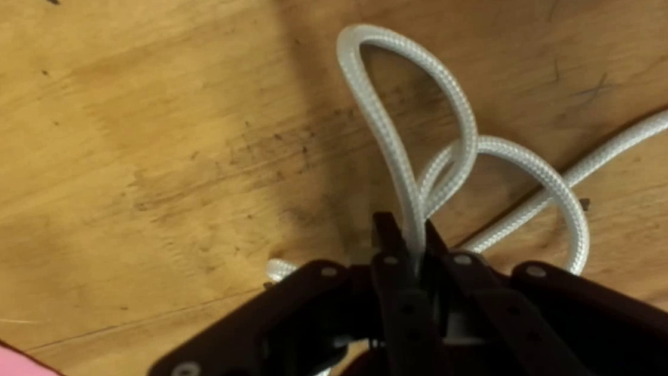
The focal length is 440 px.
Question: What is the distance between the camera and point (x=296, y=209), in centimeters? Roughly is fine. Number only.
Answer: 19

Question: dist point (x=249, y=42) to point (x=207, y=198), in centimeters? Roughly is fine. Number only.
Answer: 7

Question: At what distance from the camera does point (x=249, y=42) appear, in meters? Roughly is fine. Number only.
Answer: 0.15

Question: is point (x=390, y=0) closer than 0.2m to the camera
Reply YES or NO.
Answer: YES

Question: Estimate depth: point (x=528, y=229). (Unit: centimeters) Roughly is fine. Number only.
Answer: 18

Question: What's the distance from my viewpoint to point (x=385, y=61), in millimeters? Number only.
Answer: 155

